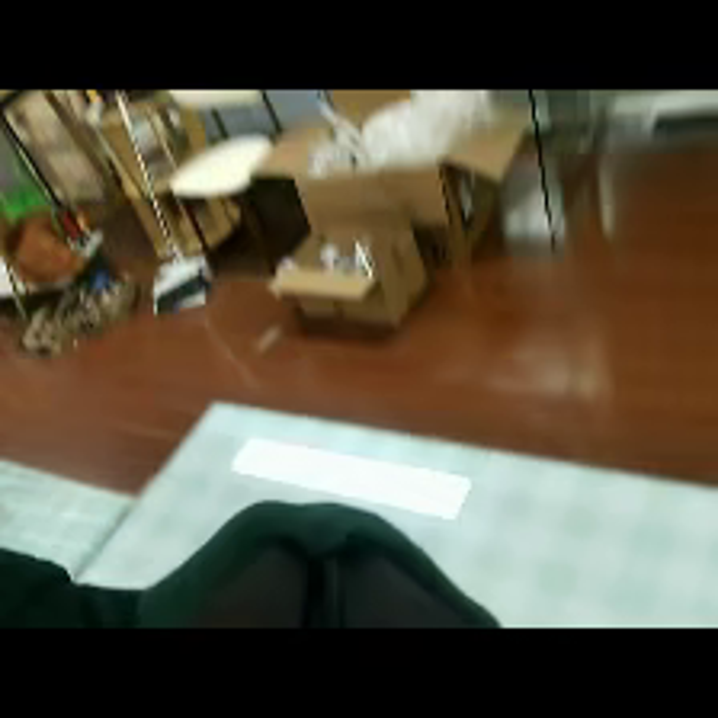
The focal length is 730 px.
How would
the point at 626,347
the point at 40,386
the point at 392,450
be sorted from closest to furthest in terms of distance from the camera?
the point at 392,450 < the point at 626,347 < the point at 40,386

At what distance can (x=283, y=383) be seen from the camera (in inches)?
84.02

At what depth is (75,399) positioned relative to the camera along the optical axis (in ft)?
8.044

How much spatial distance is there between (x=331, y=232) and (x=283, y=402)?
616 mm

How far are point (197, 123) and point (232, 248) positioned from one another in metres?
0.467

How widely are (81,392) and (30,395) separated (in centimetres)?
22.7

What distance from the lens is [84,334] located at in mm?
2729

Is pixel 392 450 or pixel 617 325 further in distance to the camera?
pixel 617 325

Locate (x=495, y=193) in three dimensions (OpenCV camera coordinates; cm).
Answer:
(58.0, -65.0, 232.2)

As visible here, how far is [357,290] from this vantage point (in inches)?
82.13

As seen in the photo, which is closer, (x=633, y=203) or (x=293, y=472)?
(x=293, y=472)

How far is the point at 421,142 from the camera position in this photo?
2.118m

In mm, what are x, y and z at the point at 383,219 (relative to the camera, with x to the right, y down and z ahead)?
(217, -547, 2229)

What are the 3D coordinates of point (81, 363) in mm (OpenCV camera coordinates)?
(-812, -127, 2600)

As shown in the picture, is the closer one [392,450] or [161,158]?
[392,450]

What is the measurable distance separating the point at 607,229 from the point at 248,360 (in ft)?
3.710

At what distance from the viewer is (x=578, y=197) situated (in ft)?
7.598

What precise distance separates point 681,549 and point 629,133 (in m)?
2.143

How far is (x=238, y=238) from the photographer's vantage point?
9.334 feet

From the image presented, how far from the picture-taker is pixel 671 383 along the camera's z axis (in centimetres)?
167.4

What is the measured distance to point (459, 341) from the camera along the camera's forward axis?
2.007 metres

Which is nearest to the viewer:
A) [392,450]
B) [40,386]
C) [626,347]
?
[392,450]

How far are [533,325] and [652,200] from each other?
0.617 metres
